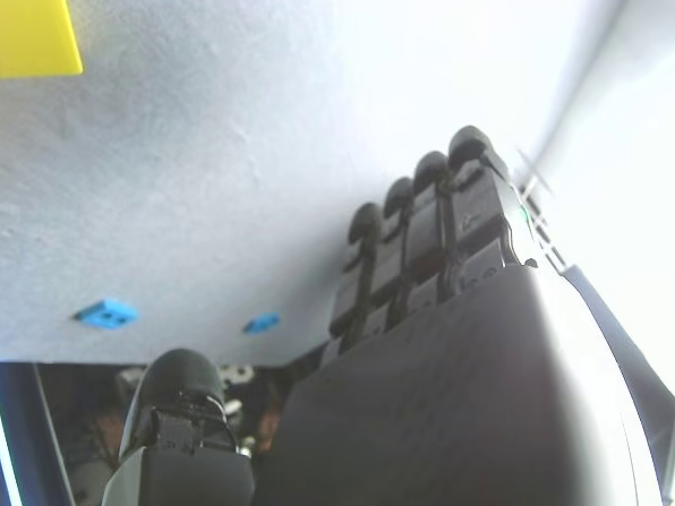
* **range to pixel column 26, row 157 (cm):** 18.7
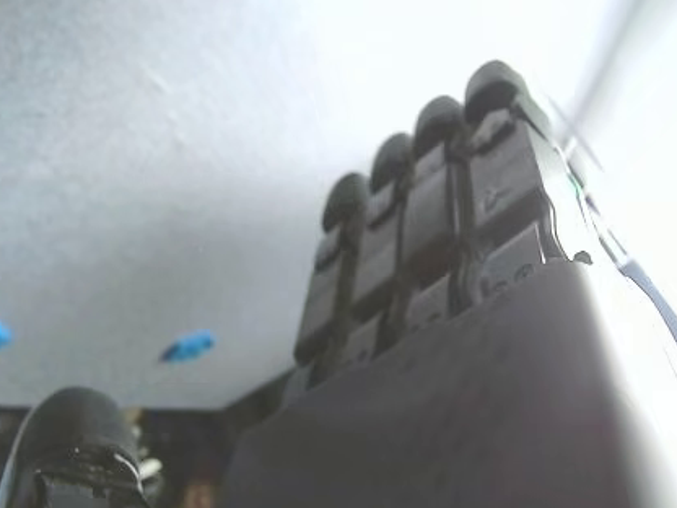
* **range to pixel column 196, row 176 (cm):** 31.6
